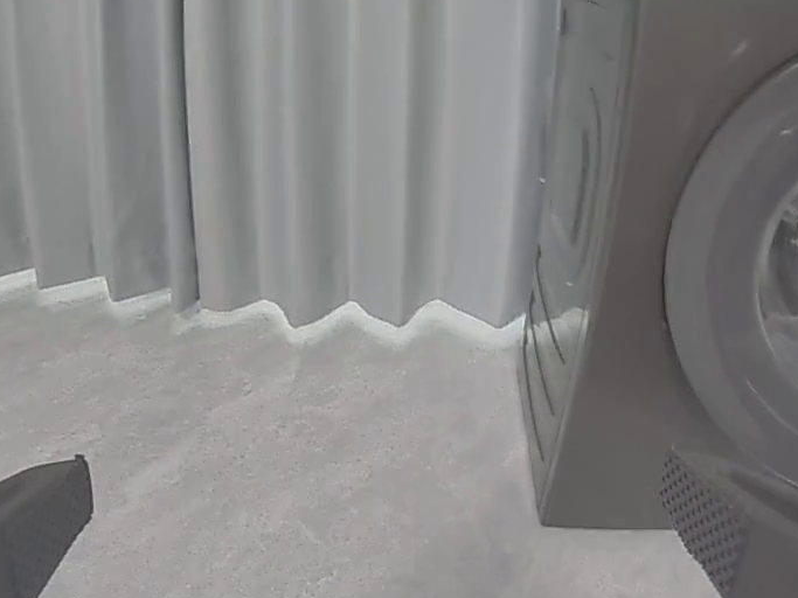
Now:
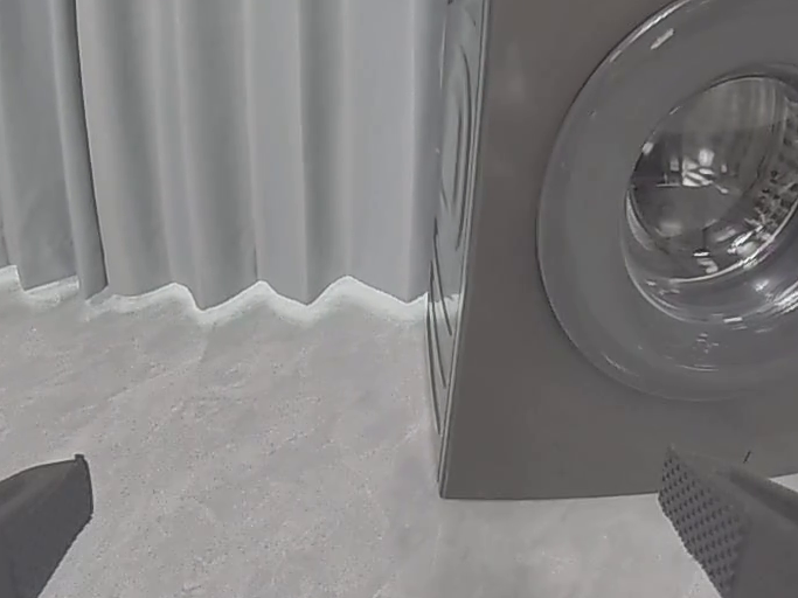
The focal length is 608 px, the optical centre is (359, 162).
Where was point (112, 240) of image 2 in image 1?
[208, 254]
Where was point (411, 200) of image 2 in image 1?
[508, 226]
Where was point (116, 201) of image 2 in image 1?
[213, 217]
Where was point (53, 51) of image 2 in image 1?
[158, 68]
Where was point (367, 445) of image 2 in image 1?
[465, 470]
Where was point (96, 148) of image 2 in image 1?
[196, 165]
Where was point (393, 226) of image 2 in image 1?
[489, 252]
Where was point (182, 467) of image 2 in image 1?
[282, 486]
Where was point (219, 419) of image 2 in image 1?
[316, 439]
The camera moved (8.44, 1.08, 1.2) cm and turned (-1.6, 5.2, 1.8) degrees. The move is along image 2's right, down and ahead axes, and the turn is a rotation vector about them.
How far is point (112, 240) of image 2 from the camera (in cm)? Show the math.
Match in image 1: (208, 254)
Lens distortion: too large to triangulate
Depth by eye ≈ 116.5 cm
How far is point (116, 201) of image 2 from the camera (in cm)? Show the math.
Match in image 1: (213, 217)
Lens distortion: too large to triangulate
Depth by eye ≈ 114.0 cm
